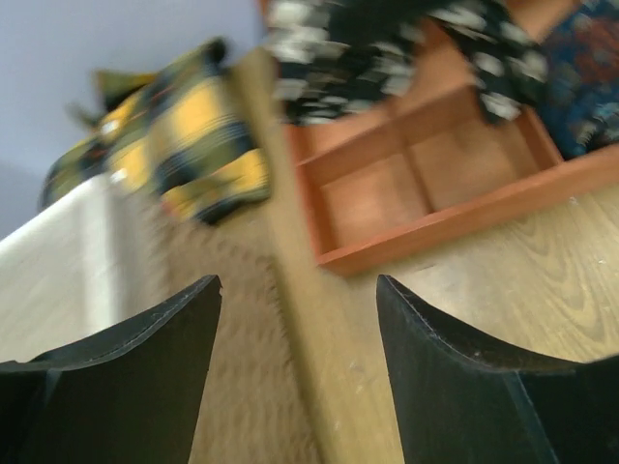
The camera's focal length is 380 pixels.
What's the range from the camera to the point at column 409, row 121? approx. 29.5 centimetres
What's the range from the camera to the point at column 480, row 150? approx. 29.4 centimetres
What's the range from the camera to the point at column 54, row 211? approx. 22.7 centimetres
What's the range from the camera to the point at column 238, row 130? approx. 38.2 centimetres
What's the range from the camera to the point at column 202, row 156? approx. 38.3 centimetres
